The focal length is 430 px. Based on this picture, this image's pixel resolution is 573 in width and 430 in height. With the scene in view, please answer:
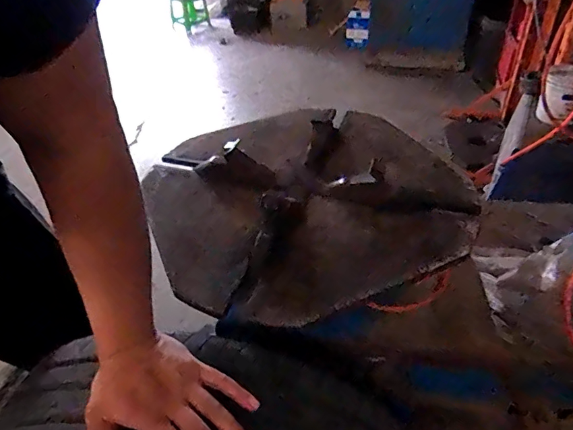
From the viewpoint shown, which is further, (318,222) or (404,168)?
(404,168)

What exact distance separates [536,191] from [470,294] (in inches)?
26.49

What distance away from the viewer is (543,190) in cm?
126.5

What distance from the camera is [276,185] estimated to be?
32.03 inches

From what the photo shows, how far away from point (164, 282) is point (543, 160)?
3.703ft

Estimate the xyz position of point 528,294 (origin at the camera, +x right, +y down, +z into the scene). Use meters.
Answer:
(0.419, 0.137, 0.748)

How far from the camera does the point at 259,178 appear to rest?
0.830 meters

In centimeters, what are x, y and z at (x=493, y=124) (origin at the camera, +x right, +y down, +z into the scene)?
(119.7, -52.4, 249.2)

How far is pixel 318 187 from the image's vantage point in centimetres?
80.4

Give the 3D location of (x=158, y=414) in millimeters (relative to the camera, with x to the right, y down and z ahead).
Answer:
(-133, 207, 448)

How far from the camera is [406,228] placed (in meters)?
0.709

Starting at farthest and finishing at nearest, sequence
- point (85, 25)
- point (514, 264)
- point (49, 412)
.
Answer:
point (514, 264), point (49, 412), point (85, 25)

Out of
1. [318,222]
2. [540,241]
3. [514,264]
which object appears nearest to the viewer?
[318,222]

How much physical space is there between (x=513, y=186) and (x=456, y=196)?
69.4cm

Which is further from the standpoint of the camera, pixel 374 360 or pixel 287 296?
pixel 374 360

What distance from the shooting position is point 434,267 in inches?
25.45

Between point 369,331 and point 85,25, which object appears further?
point 369,331

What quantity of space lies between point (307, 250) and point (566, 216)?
0.662 m

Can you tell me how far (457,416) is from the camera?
84.7cm

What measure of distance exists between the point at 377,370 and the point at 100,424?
493mm

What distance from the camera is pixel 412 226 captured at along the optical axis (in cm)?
70.8

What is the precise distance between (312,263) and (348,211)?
141mm

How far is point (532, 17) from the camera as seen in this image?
205.1 centimetres
